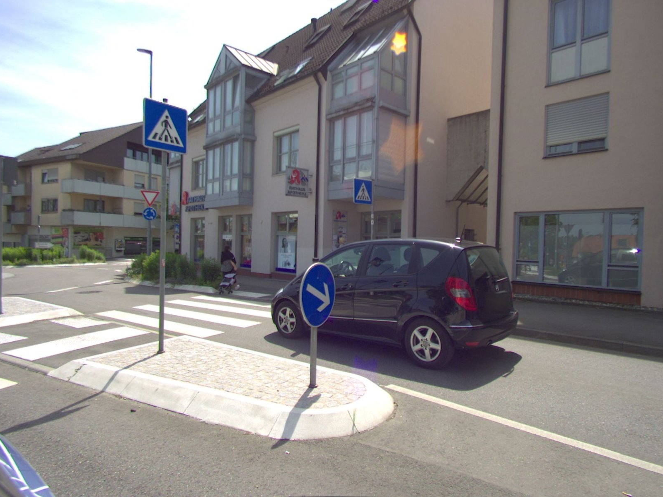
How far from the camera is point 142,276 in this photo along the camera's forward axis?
17.0 m

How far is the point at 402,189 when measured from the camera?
46.4 ft

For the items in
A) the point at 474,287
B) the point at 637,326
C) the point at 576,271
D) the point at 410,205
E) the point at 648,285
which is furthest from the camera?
the point at 410,205

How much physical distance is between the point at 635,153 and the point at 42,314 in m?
13.5

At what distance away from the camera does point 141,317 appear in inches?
356

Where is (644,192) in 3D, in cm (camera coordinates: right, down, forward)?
(702, -122, 924)

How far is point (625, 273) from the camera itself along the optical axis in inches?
377

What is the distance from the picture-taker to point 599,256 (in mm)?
9981

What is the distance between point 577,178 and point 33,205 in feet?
156

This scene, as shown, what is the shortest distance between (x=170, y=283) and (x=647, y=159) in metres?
14.4

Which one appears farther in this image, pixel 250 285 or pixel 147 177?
pixel 147 177

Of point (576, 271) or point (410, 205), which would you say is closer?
point (576, 271)

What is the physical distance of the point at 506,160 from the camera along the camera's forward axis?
11.6 metres

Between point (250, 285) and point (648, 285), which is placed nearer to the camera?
point (648, 285)

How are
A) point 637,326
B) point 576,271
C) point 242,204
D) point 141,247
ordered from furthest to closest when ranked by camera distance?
point 141,247
point 242,204
point 576,271
point 637,326

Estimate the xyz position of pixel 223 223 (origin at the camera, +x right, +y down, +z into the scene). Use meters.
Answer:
(-5.47, -1.21, 20.92)

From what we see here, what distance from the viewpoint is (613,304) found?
9609 mm

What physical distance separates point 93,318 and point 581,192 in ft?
38.5

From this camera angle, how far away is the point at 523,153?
11207 mm

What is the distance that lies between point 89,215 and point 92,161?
15.8 ft

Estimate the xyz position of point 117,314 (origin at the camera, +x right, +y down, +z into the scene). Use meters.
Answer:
(-4.90, 1.47, 9.52)

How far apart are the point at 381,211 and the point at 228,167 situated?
9773 mm

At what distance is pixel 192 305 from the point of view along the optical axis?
1079 centimetres
